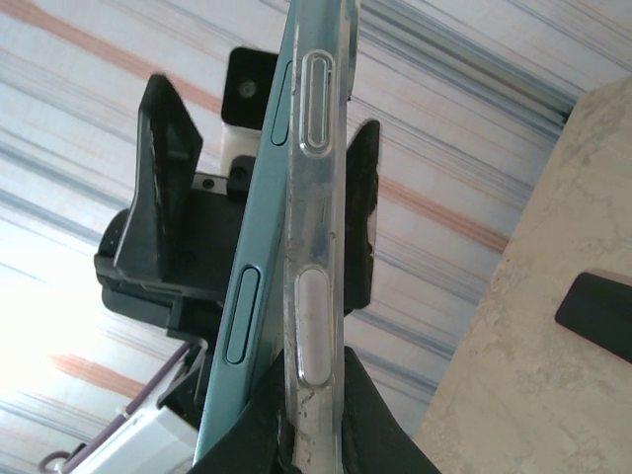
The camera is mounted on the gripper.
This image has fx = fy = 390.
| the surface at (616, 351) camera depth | 15 in |
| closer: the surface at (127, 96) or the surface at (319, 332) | the surface at (319, 332) |
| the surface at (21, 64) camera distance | 25 in |
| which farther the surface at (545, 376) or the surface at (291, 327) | the surface at (545, 376) |
